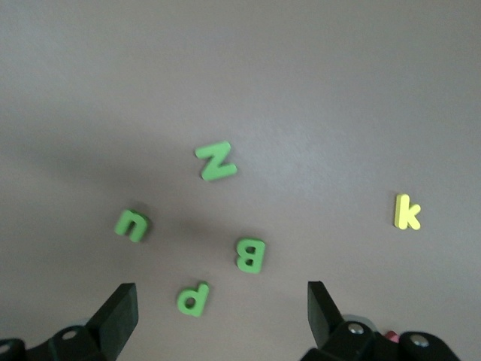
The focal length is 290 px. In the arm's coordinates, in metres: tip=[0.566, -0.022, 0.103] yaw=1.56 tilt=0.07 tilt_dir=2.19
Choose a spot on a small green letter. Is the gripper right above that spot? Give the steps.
Small green letter: at (251, 248)
Where the gripper would land: (222, 237)
Error right in the picture ≈ 0.027 m
Error up in the picture ≈ -0.011 m
Picture right, in the arm's axes = (cos(yaw), sin(yaw)) = (cos(1.56), sin(1.56)) = (0.011, 1.000)
Picture up, in the arm's axes = (-sin(yaw), cos(yaw)) = (-1.000, 0.011)
Move = error right · picture right + error up · picture up = 0.027 · (0.011, 1.000) + (-0.011) · (-1.000, 0.011) = (0.011, 0.027) m
Target = tip + move = (0.566, -0.022) + (0.011, 0.027) = (0.577, 0.005) m
Distance to move = √(0.011² + 0.027²) = 0.029 m
Lined up (within 0.02 m)? 0.029 ≥ 0.02, so no
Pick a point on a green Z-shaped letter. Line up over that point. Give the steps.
Green Z-shaped letter: at (214, 171)
Where the gripper would land: (222, 237)
Error right in the picture ≈ -0.006 m
Error up in the picture ≈ 0.063 m
Picture right, in the arm's axes = (cos(yaw), sin(yaw)) = (cos(1.56), sin(1.56)) = (0.011, 1.000)
Picture up, in the arm's axes = (-sin(yaw), cos(yaw)) = (-1.000, 0.011)
Move = error right · picture right + error up · picture up = -0.006 · (0.011, 1.000) + 0.063 · (-1.000, 0.011) = (-0.063, -0.005) m
Target = tip + move = (0.566, -0.022) + (-0.063, -0.005) = (0.503, -0.027) m
Distance to move = √((-0.063)² + (-0.005)²) = 0.063 m
Lined up to begin with (within 0.02 m)? 0.063 ≥ 0.02, so no
